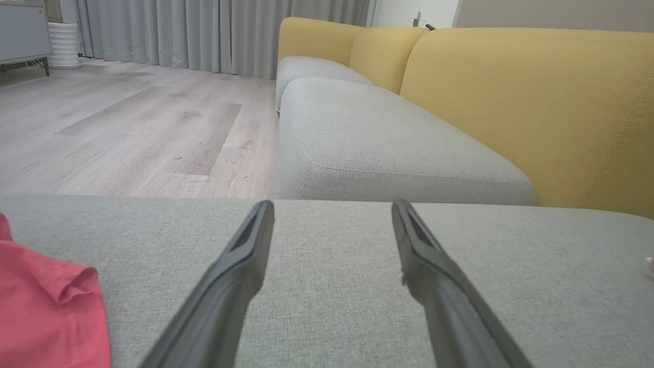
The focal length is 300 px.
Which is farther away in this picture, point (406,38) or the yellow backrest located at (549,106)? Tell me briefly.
Point (406,38) is the more distant one.

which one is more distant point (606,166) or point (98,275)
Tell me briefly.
Point (606,166) sits farther back.

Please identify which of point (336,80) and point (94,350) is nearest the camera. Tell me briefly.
Point (94,350), I think.

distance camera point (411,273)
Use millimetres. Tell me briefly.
Approximately 84 millimeters.

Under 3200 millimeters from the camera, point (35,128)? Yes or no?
Yes

